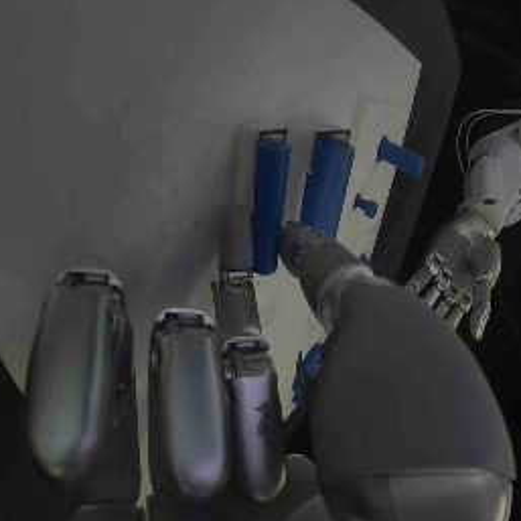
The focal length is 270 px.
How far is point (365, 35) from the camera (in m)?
0.161
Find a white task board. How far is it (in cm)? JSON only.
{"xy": [98, 78], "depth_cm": 6.3}
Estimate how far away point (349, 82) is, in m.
0.169
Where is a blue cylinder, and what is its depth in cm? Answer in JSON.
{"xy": [323, 199], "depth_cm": 15.2}
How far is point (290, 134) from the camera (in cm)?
12.9
